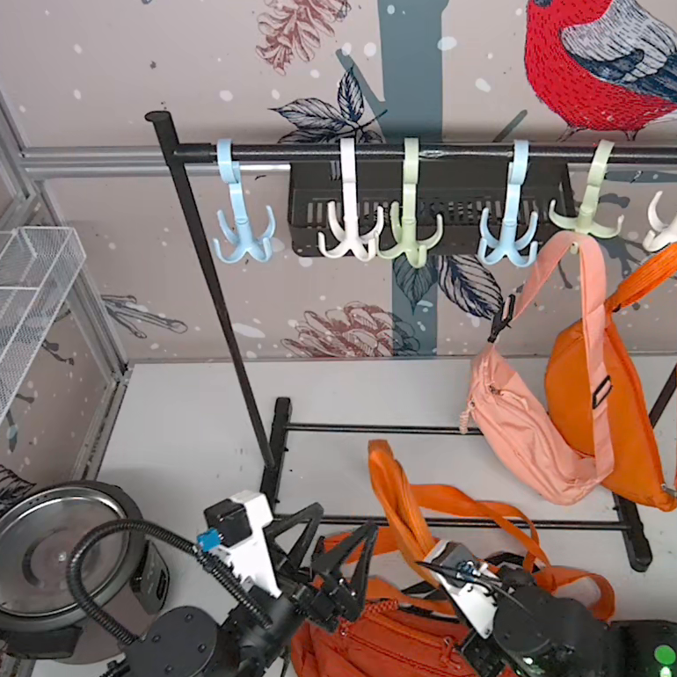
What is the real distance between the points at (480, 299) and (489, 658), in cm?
73.0
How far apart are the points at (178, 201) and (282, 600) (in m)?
0.422
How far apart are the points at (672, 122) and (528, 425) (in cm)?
49.2
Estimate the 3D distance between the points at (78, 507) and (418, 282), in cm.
67.2
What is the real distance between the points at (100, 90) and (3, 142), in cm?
15.7
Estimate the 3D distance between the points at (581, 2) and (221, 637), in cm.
87.0
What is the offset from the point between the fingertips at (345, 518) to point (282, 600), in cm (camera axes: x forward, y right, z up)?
-6.7, -5.2, -6.2
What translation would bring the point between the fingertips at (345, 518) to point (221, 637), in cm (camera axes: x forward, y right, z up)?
-14.5, -8.6, -6.8
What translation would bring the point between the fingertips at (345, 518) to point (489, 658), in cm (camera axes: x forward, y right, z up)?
-1.8, 13.9, -13.1
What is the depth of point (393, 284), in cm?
115.9
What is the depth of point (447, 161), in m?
0.633
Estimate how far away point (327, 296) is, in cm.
118.1
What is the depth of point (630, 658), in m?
0.512
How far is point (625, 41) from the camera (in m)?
0.858
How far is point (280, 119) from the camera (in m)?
0.929
